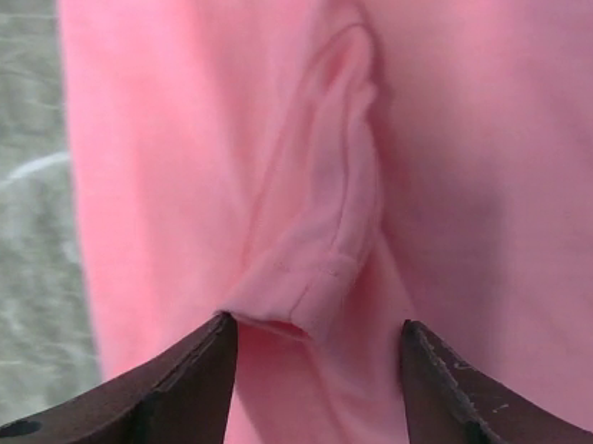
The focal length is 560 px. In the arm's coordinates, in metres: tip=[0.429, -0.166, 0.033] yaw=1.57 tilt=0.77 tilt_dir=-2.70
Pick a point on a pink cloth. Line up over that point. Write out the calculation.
Pink cloth: at (516, 135)
Spot straight below the gripper: (318, 333)
Gap right in the picture ≈ 0.045 m
Gap up in the picture ≈ 0.052 m
Picture right, in the arm's axes = (cos(yaw), sin(yaw)) = (cos(1.57), sin(1.57)) = (0.001, 1.000)
Picture up, in the arm's axes = (-sin(yaw), cos(yaw)) = (-1.000, 0.001)
Move = gap right × picture right + gap up × picture up = 0.045 × (0.001, 1.000) + 0.052 × (-1.000, 0.001) = (-0.052, 0.045) m
Goal = tip + move = (0.429, -0.166) + (-0.052, 0.045) = (0.377, -0.121) m
Length of the move = √((-0.052)² + 0.045²) = 0.069 m
Lined up before the move (within 0.02 m)? 0.069 ≥ 0.02, so no
